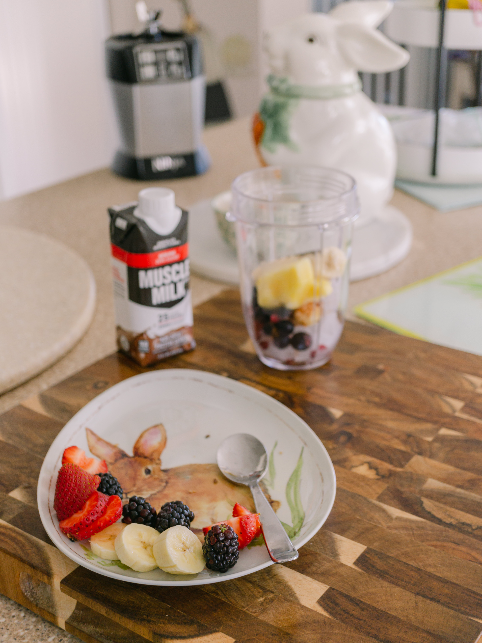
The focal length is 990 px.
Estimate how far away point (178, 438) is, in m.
0.856
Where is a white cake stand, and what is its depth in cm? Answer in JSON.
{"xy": [364, 256], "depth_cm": 114.6}
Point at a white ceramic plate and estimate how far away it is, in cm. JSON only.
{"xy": [194, 461], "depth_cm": 82.7}
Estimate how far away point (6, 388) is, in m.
0.932
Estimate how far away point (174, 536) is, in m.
0.718
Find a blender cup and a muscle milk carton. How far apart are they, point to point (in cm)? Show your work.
Blender cup: pixel (294, 260), depth ≈ 90.9 cm
Muscle milk carton: pixel (151, 276), depth ≈ 90.8 cm
Gap in the image plane ≈ 13.1 cm
Depth gap = 90.9 - 90.8 = 0.1 cm
Straight-line distance = sqrt(gap in the image plane^2 + depth gap^2) = sqrt(13.1^2 + 0.1^2) = 13.1 cm
